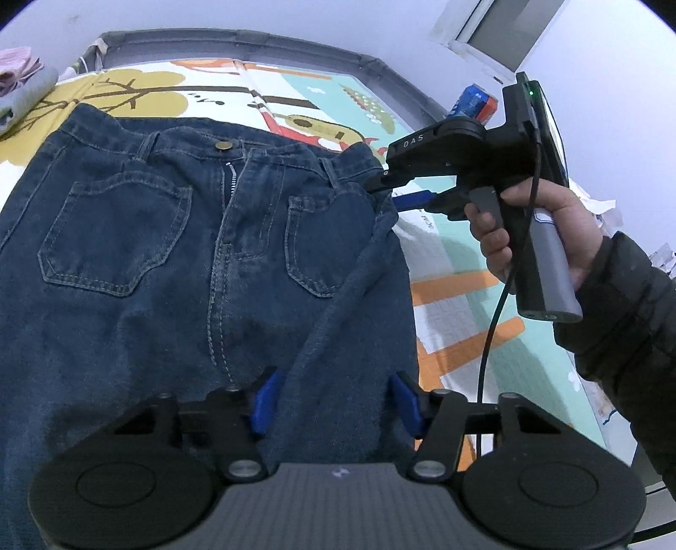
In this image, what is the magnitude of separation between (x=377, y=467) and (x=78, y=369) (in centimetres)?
15.7

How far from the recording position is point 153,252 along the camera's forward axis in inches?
7.03

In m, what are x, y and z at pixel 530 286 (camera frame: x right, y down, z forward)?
(0.126, 0.002, 0.179)

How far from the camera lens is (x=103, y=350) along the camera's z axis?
13.2cm

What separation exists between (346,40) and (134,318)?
176.4 centimetres

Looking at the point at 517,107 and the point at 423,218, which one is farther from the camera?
the point at 423,218

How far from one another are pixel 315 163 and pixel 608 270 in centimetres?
29.1

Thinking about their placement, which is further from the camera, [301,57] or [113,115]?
[301,57]

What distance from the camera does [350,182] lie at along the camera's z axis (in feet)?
1.018

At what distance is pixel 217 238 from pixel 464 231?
0.323 metres

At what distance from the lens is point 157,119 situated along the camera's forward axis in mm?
283

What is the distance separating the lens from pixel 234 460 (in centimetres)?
5.7

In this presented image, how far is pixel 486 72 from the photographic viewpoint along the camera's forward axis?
41.09 inches

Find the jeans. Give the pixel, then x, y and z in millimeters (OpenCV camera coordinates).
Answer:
[178, 254], at (-103, -19, 183)

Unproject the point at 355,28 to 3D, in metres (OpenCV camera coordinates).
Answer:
(0.093, -1.345, 1.263)

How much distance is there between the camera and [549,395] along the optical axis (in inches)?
11.18

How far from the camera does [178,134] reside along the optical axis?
0.875ft

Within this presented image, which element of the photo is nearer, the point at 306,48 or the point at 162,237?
the point at 162,237
